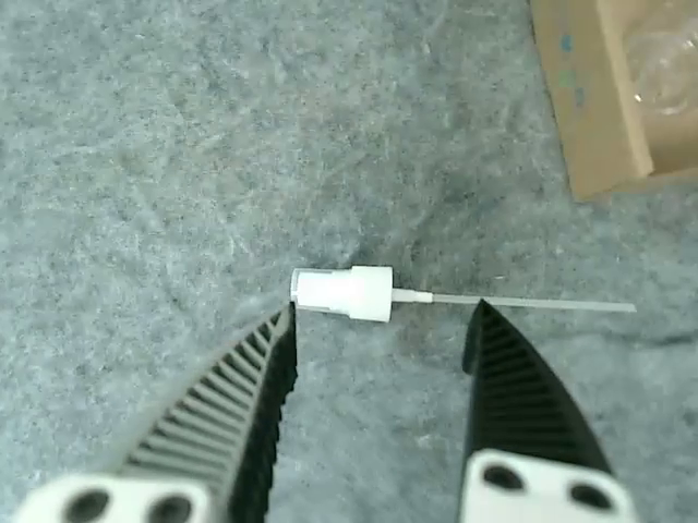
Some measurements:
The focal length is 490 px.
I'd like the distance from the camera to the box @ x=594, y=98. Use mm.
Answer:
172 mm.
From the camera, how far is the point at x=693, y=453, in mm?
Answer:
195 mm.
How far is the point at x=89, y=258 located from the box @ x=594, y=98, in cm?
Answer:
20.5 cm.
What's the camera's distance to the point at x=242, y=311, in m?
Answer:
0.203 m.
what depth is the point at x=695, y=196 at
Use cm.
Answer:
19.7 cm.
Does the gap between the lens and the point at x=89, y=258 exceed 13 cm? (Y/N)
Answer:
Y.
